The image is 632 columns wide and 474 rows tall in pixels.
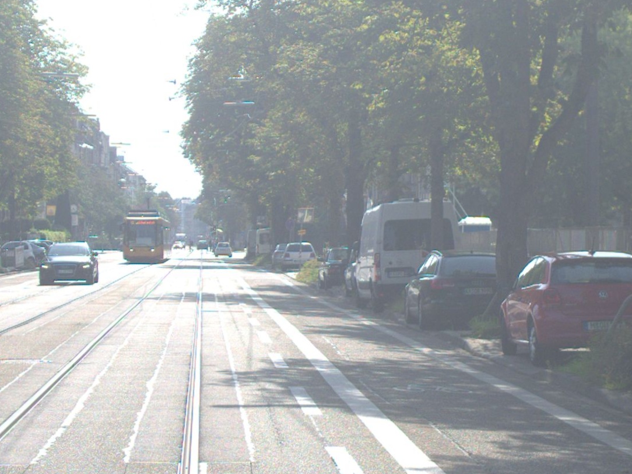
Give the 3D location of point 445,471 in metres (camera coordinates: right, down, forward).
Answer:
(0.84, 1.52, 13.08)

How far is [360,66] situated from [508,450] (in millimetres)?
38111

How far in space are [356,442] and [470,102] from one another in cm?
2551

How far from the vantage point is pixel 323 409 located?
17384 millimetres

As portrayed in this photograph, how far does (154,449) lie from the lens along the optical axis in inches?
543

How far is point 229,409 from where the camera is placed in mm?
17332

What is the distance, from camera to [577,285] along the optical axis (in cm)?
2506

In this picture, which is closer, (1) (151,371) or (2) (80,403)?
(2) (80,403)

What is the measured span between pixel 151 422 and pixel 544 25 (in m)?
14.9

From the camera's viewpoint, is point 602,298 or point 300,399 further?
point 602,298

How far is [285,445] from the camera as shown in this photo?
1433cm

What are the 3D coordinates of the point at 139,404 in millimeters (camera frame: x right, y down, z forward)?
(-1567, 1471, 17648)

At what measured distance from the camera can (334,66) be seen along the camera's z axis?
51715mm

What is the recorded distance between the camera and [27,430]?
15.2 meters

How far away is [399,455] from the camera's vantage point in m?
13.9

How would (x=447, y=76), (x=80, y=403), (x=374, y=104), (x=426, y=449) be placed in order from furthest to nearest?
(x=374, y=104), (x=447, y=76), (x=80, y=403), (x=426, y=449)

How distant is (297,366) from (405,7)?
21552 mm

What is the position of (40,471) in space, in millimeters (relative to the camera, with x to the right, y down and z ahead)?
(-1725, 1458, 12450)

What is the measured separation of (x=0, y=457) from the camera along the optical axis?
1321 centimetres

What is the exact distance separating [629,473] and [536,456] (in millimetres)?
1018

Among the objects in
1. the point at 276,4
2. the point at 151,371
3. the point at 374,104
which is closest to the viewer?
the point at 151,371

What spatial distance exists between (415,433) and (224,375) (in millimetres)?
6040
